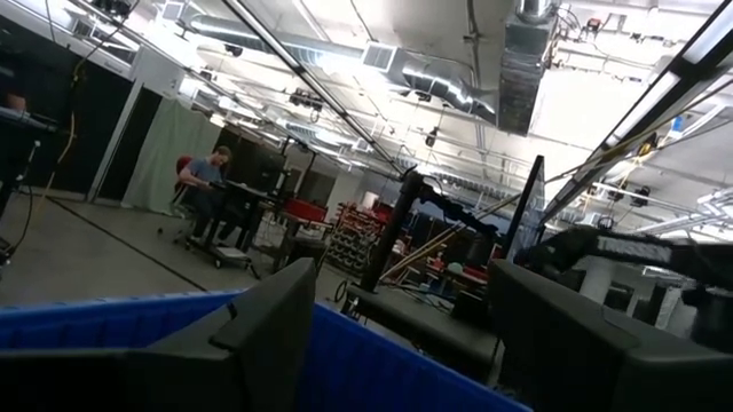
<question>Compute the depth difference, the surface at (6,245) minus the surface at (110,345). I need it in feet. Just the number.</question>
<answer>6.1</answer>
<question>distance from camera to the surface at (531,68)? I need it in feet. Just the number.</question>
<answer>7.9</answer>
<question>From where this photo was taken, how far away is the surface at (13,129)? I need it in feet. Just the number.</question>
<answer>6.7</answer>
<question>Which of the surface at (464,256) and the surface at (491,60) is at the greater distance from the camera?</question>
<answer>surface at (464,256)</answer>
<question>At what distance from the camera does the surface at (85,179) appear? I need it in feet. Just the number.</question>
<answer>11.9</answer>
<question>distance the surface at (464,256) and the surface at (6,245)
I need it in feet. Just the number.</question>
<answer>10.9</answer>
